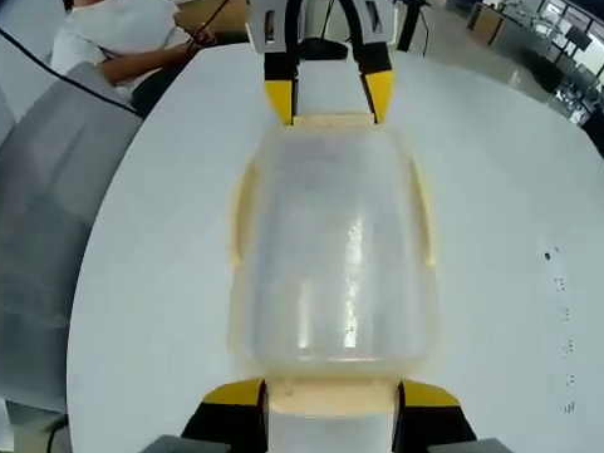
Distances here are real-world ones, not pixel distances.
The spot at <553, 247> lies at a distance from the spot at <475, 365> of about 22 centimeters.
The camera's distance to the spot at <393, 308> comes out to 21 centimeters.
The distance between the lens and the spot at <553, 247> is 24 centimeters.
